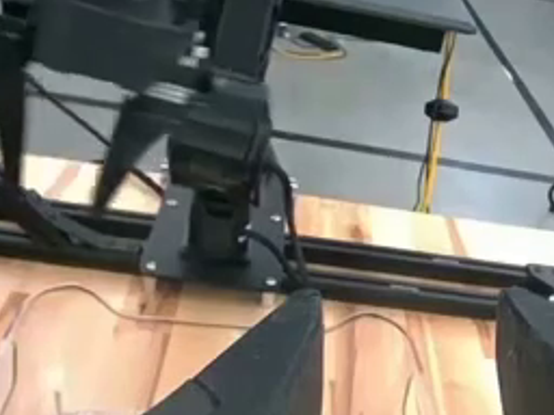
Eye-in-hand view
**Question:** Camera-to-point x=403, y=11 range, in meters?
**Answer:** 1.057

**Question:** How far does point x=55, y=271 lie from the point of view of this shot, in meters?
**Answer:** 0.645

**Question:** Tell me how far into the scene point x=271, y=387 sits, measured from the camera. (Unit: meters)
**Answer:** 0.071

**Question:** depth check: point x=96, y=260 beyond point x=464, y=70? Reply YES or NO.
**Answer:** NO

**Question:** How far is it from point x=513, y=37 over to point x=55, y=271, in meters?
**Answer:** 4.741

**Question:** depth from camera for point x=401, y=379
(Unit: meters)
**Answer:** 0.587

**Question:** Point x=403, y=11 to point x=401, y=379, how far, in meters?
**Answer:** 0.655

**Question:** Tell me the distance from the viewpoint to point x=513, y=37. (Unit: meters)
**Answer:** 4.807

